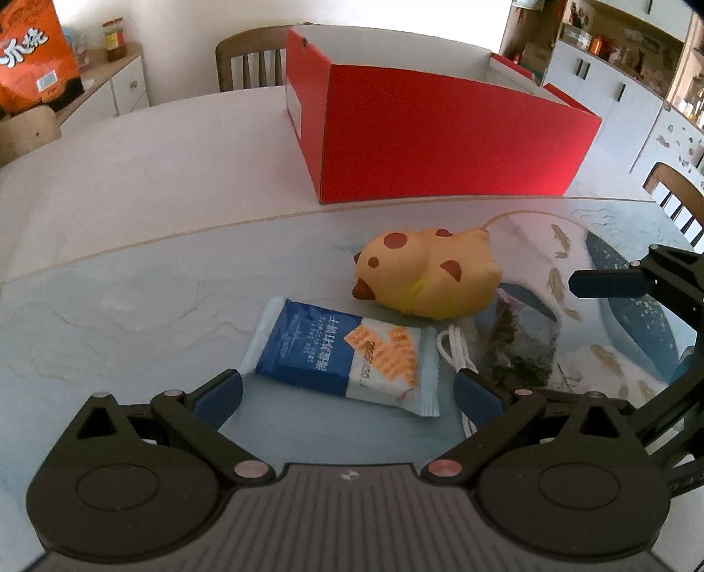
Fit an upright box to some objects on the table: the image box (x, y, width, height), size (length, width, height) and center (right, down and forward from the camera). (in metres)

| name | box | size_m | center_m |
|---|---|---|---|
| blue cracker packet | [239, 297, 200, 120] | [0.096, 0.045, 0.016] | [-0.003, 0.034, 0.160] |

